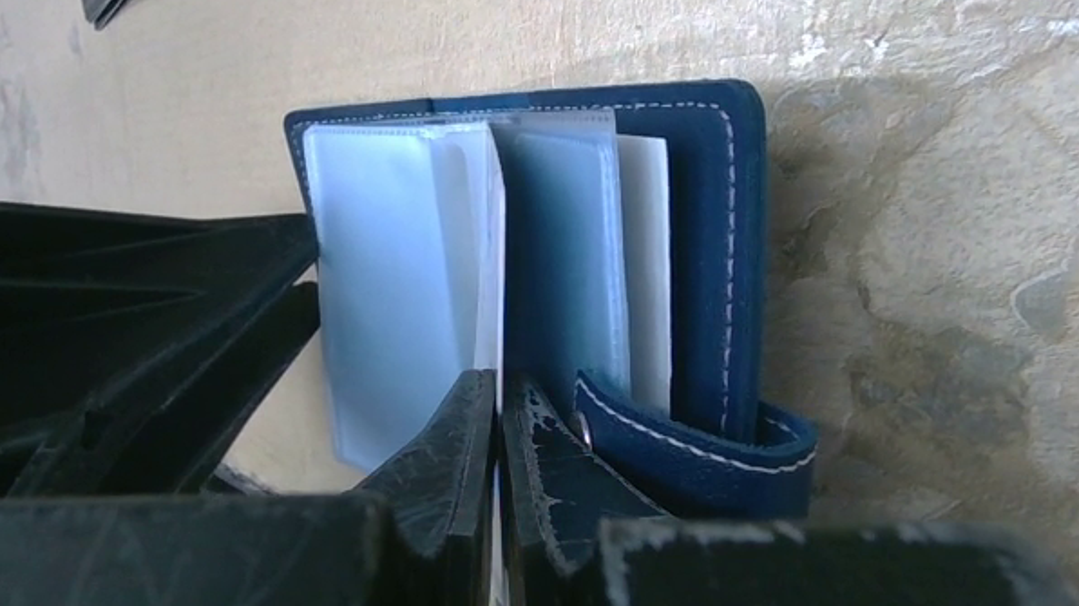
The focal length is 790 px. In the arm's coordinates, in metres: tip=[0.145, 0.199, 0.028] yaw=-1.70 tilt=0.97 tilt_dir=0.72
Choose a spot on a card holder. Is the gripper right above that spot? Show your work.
Card holder: at (717, 453)
Where the gripper would land: (582, 364)
Offset right in the picture ≈ 0.051 m
Offset up in the picture ≈ 0.010 m (as if seen from straight overhead; perspective puts the point's pixel below the landing spot)
Picture right, in the arm's axes = (cos(yaw), sin(yaw)) = (cos(-1.70), sin(-1.70)) = (-0.129, -0.992)
Picture up, in the arm's axes = (-sin(yaw), cos(yaw)) = (0.992, -0.129)
Move = offset right × picture right + offset up × picture up = 0.051 × (-0.129, -0.992) + 0.010 × (0.992, -0.129) = (0.003, -0.052) m
Goal = tip + move = (0.145, 0.199) + (0.003, -0.052) = (0.148, 0.147) m
Distance to move = √(0.003² + (-0.052)²) = 0.052 m
Lined up (within 0.02 m)? 0.052 ≥ 0.02, so no
